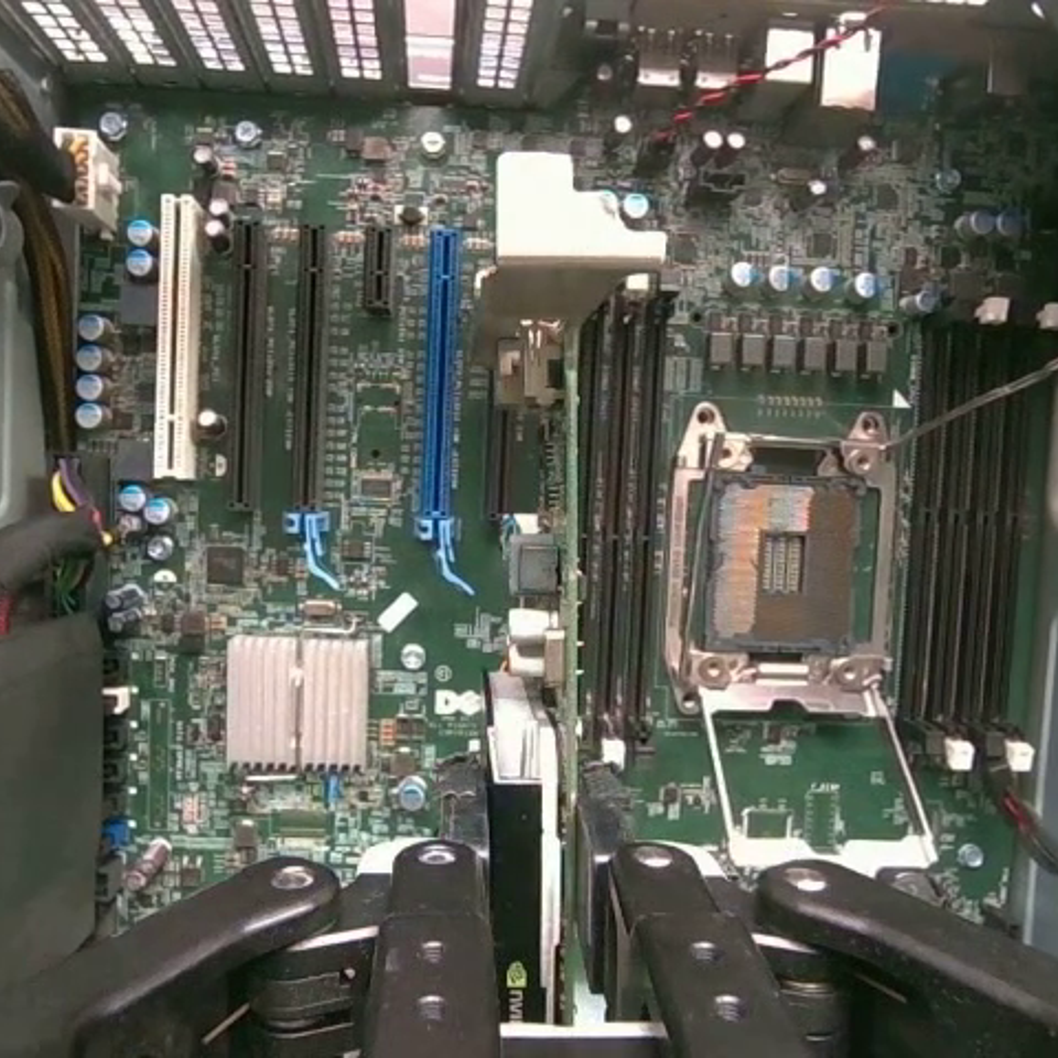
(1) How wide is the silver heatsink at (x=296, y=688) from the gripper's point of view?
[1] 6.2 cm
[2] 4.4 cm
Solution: 2
